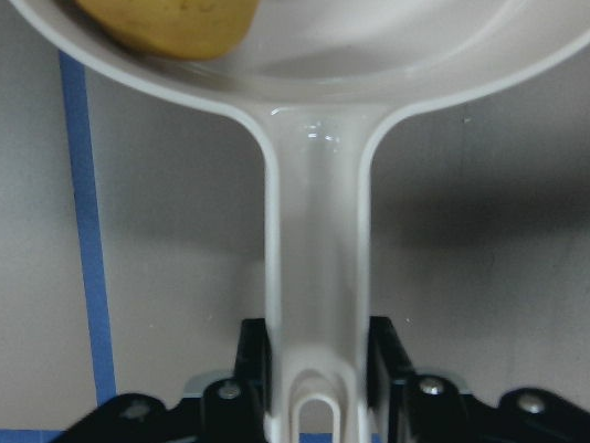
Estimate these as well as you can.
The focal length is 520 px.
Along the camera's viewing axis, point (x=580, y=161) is 215 millimeters out.
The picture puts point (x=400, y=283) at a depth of 228 millimeters.
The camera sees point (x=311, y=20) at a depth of 192 millimeters.
